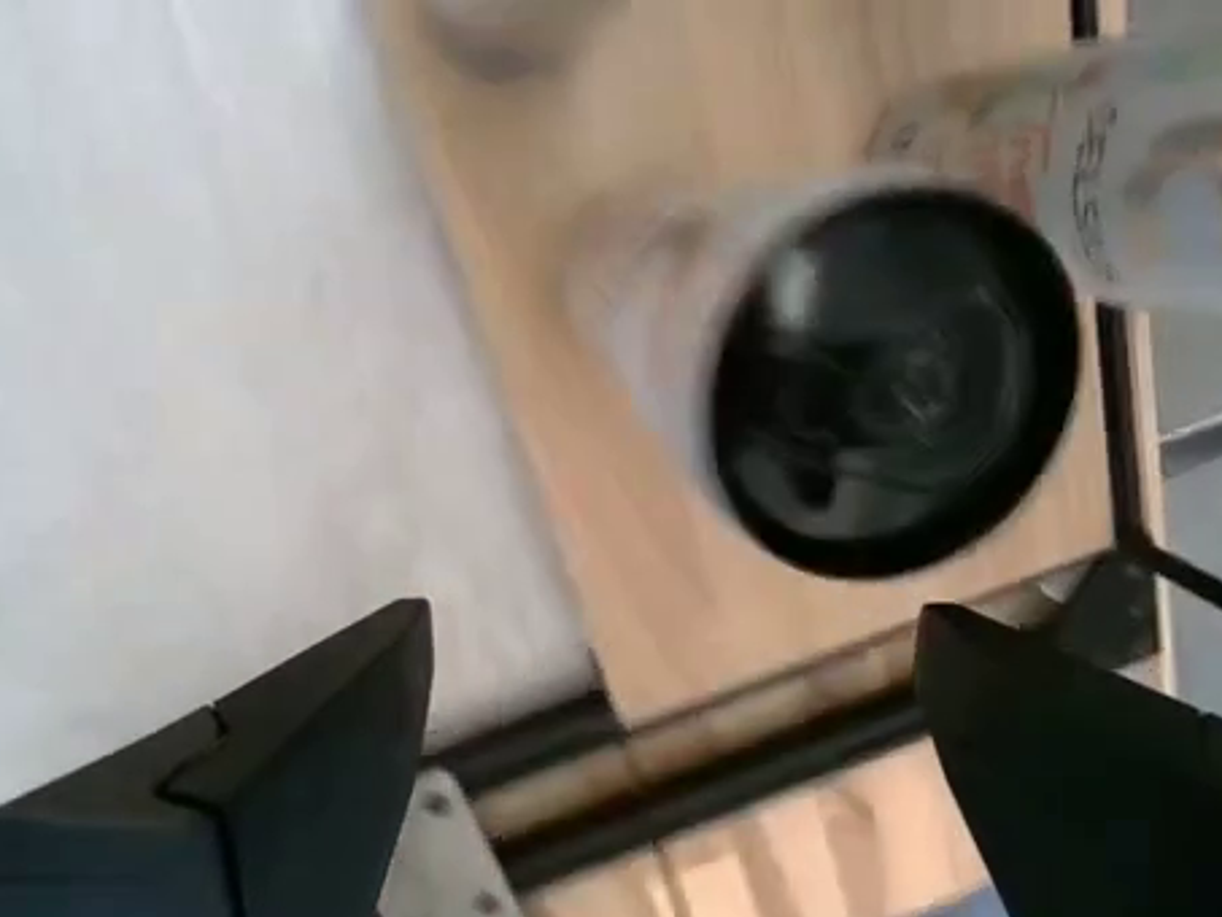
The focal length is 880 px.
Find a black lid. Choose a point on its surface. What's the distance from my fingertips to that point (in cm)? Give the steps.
Where the fingertips would meet: at (681, 639), depth ≈ 10.9 cm
Black lid: at (896, 378), depth ≈ 11.5 cm
Forward = object depth − fingertip depth = 11.5 − 10.9 = 0.6 cm
Right of the fingertips ≈ 2.9 cm
Down from the fingertips ≈ -3.3 cm
Distance = √(forward² + right² + down²) = √(0.6² + 2.9² + (-3.3)²) = 4.4 cm
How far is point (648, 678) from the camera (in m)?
0.315
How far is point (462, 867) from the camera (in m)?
0.316
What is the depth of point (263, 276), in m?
0.258
